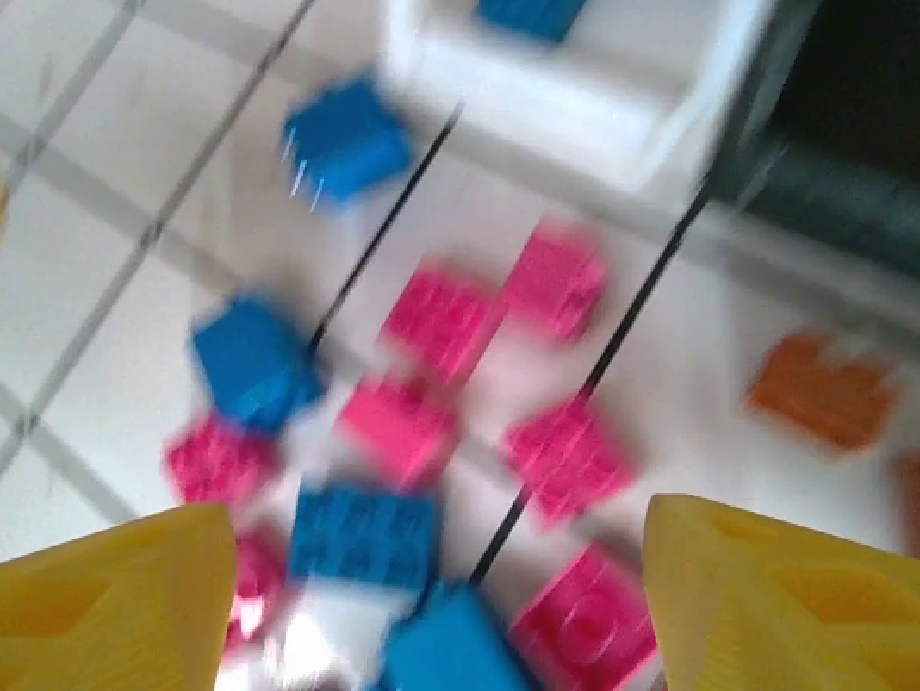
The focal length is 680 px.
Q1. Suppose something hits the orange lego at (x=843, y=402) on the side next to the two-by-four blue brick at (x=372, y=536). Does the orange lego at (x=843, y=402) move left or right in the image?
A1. right

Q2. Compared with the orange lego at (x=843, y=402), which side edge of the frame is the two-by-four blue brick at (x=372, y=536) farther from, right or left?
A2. right

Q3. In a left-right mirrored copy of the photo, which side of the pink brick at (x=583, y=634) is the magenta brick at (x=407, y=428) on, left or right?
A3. right

